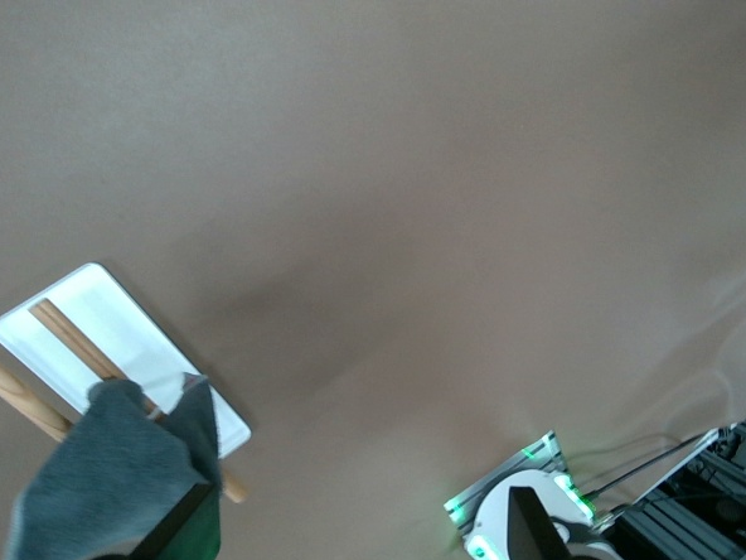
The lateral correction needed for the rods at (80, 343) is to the left.
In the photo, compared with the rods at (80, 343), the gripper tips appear lower.
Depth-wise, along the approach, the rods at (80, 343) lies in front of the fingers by 20.0 cm.
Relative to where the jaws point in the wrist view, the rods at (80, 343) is 1.8 cm up.
